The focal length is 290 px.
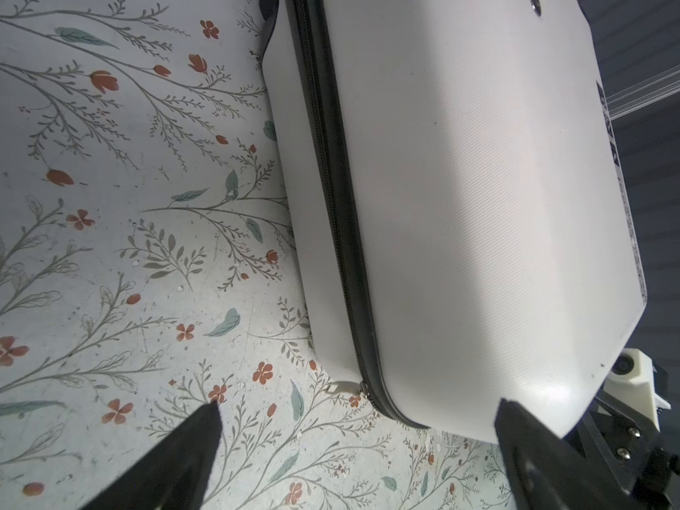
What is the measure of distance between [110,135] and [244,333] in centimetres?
16.4

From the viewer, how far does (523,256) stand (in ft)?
0.40

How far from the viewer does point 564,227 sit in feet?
0.45

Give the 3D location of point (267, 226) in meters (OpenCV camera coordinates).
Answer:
(-0.066, -0.025, 0.271)

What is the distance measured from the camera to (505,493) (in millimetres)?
427

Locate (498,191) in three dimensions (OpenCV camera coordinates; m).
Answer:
(0.070, -0.026, 0.122)

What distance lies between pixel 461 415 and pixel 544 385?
41 mm

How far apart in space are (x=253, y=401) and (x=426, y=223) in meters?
0.19

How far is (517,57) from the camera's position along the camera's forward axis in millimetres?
130

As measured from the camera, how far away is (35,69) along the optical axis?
194mm

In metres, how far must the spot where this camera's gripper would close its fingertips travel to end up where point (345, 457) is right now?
0.22

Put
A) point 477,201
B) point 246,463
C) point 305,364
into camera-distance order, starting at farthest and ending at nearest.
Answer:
point 305,364
point 246,463
point 477,201

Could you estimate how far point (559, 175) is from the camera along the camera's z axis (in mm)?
142

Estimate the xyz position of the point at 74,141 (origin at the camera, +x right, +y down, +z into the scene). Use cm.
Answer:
(-17.3, -6.9, 19.9)

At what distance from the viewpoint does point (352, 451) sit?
28.0cm

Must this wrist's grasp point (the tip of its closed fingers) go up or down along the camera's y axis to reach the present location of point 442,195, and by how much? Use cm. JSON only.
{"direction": "up", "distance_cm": 7.7}

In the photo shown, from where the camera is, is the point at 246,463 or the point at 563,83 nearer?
the point at 563,83

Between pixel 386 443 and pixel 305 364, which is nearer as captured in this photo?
pixel 305 364

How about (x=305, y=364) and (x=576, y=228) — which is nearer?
(x=576, y=228)

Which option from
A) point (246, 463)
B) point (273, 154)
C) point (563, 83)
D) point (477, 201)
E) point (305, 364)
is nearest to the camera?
point (477, 201)

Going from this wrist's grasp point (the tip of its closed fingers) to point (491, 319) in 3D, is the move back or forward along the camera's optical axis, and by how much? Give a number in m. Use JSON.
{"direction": "forward", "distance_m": 0.030}

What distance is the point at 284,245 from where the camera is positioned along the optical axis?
27.8 cm

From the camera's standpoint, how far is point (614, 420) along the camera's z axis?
21.5 centimetres

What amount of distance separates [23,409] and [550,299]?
0.28m

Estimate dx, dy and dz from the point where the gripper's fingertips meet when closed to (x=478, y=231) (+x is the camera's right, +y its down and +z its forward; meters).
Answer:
(0.056, -0.061, 0.029)

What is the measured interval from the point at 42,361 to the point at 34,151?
11.7cm

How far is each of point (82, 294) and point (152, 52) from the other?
0.596ft
